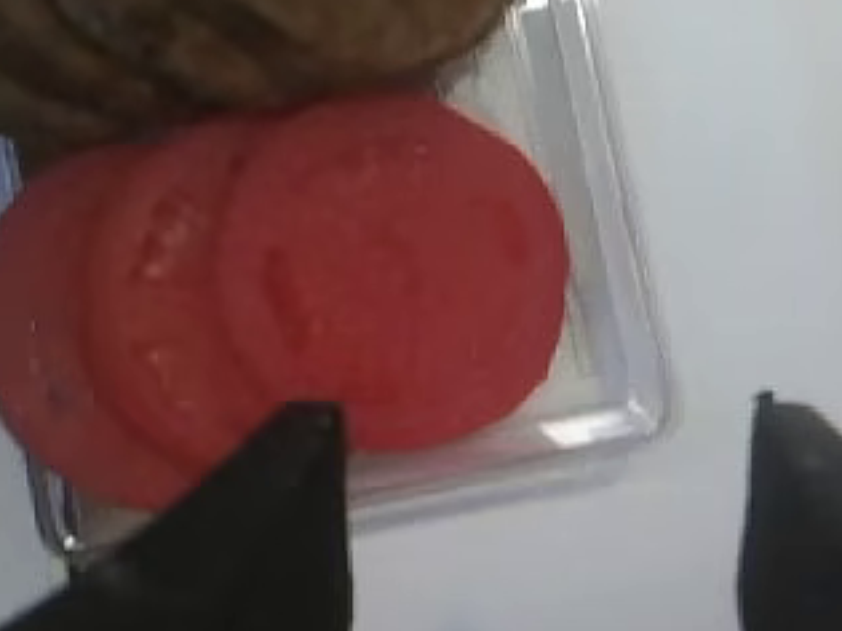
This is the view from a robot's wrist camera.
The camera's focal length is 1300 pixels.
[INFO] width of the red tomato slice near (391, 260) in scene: 8.0 cm
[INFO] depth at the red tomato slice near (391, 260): 28.6 cm
